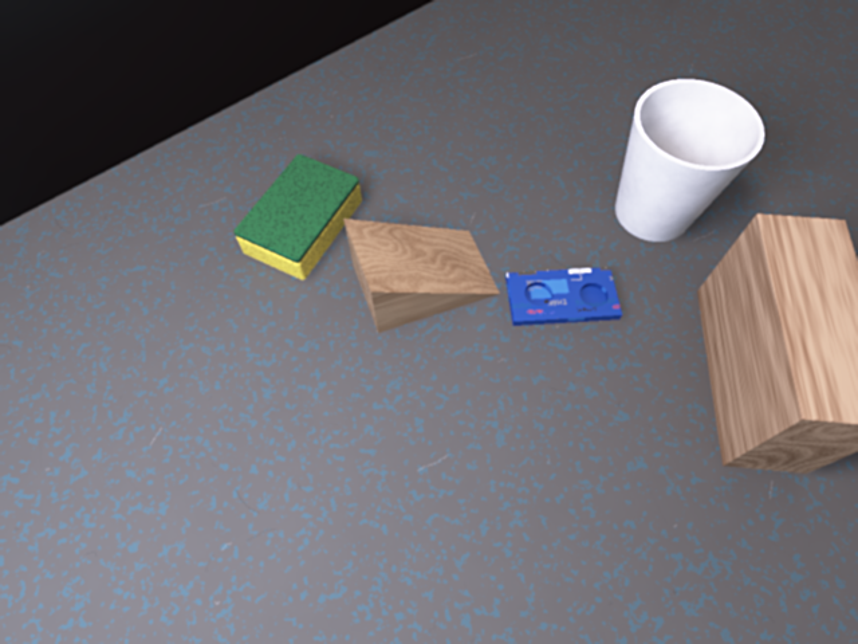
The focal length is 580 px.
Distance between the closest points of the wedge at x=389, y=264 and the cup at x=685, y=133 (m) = 0.13
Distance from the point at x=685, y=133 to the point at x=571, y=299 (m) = 0.17
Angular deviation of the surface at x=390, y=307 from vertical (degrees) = 0
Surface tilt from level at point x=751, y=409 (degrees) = 90
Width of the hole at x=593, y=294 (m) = 0.02
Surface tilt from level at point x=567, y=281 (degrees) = 0
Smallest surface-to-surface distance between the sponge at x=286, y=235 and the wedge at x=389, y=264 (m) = 0.03
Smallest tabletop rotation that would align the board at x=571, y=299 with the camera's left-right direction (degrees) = 4
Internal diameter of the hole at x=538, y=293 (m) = 0.02
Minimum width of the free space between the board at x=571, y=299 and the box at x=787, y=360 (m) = 0.06
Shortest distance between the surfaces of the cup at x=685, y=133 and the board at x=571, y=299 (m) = 0.05
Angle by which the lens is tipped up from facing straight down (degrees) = 28
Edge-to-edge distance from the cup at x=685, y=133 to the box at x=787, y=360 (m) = 0.04
